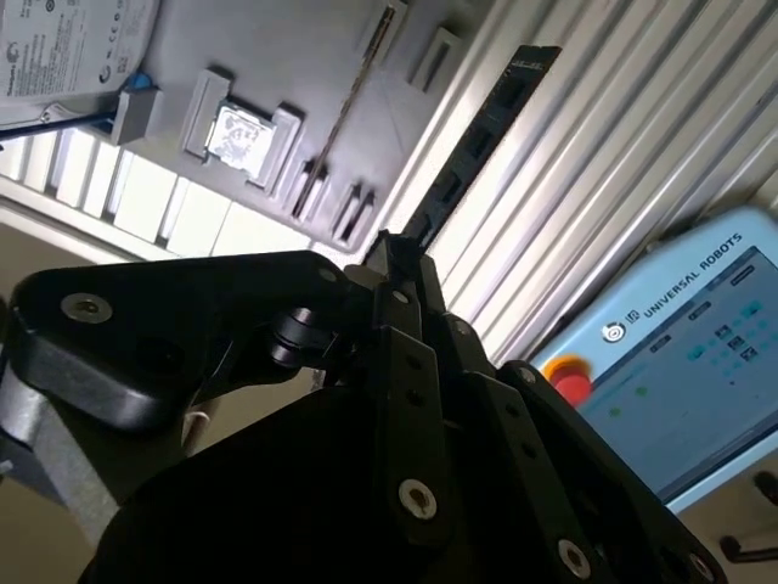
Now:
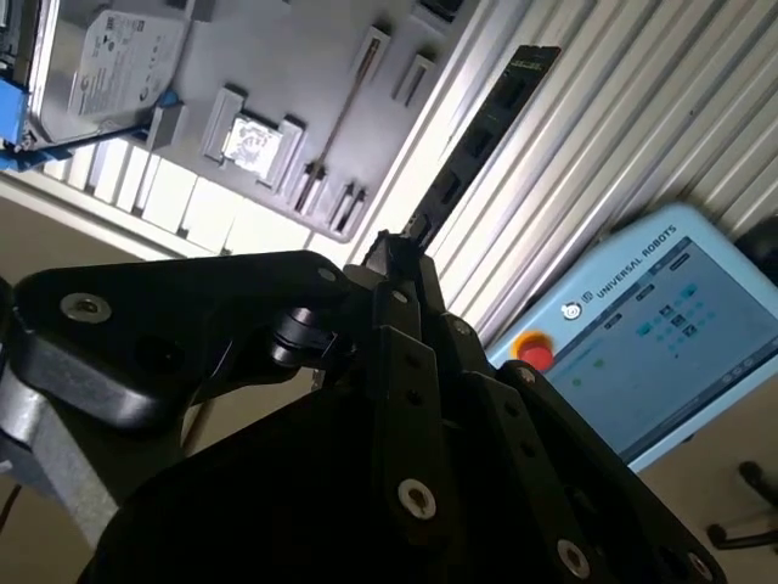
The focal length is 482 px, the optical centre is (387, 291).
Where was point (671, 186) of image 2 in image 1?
[730, 190]
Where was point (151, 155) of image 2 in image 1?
[122, 151]
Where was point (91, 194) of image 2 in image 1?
[53, 196]
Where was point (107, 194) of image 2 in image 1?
[72, 196]
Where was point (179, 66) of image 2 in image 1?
[151, 42]
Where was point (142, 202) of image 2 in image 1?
[114, 206]
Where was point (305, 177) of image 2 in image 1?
[304, 176]
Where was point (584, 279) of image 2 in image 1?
[629, 296]
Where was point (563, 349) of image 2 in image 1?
[602, 375]
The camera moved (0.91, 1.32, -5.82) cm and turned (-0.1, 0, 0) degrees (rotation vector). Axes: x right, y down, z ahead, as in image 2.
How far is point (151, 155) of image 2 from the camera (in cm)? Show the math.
Match in image 1: (122, 151)
Lens distortion: small
Corrected for the turn = (122, 151) rotated by (0.1, 0, 0) degrees = (122, 150)
Parallax in x = 122 - 151 = -29 px
Pixels from centre = 122 - 387 = -265 px
Depth = (focal length * move right - pixels from centre * move ahead) / parallax = (482 * 0.91 - (-265) * (-5.82)) / (-29) = (438.62 - 1542.3) / (-29) = -1103.68 / (-29) = 38.1 cm
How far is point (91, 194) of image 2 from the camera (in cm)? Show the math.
Match in image 1: (53, 196)
Lens distortion: small
Corrected for the turn = (53, 196) rotated by (0.1, 0, 0) degrees = (53, 195)
Parallax in x = 53 - 91 = -38 px
Pixels from centre = 53 - 387 = -334 px
Depth = (focal length * move right - pixels from centre * move ahead) / parallax = (482 * 0.91 - (-334) * (-5.82)) / (-38) = (438.62 - 1943.88) / (-38) = -1505.26 / (-38) = 39.6 cm
